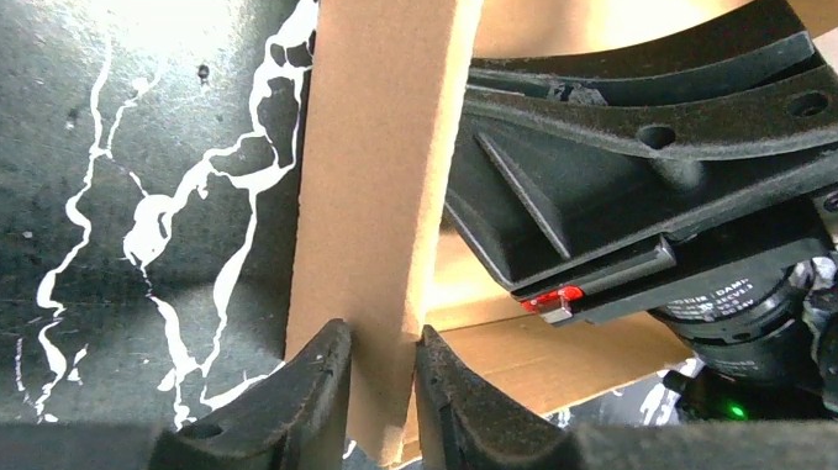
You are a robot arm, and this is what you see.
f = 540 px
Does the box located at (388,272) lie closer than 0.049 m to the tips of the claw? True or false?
true
